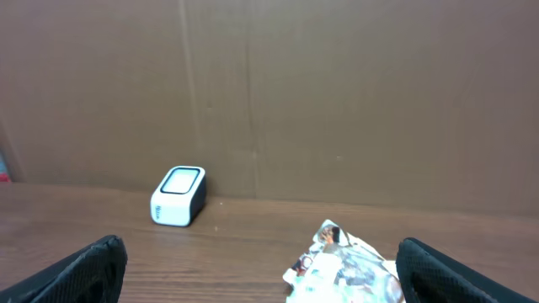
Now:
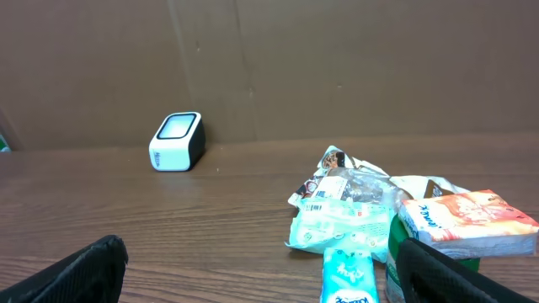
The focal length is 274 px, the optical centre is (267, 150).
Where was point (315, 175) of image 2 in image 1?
[310, 250]
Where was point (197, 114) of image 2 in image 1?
[201, 170]
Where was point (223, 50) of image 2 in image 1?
[233, 112]
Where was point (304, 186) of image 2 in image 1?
[299, 261]
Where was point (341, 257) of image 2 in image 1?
out of view
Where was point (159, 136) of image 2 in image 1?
[162, 190]
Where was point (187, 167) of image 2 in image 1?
[186, 223]
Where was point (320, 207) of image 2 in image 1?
[314, 289]
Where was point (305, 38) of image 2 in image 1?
[310, 111]
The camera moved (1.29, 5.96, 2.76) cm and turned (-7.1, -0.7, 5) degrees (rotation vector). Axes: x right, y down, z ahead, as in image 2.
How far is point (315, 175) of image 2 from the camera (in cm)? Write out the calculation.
Same point in image 1: (310, 250)
Lens distortion: small
With the camera's turn undone = (310, 250) rotated by (7.1, 0.7, -5) degrees = (319, 209)
Shift in y = 209 - 175 = 34 px
Pixels from centre = 209 - 150 = 59 px
Depth = (focal length * move down - pixels from centre * move ahead) / shift = (274 * 5.96 - 59 * 2.76) / 34 = (1633.04 - 162.84) / 34 = 1470.2 / 34 = 43.2 cm
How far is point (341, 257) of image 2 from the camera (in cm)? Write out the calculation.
Same point in image 1: out of view, so can't triangulate
Depth: about 28.0 cm
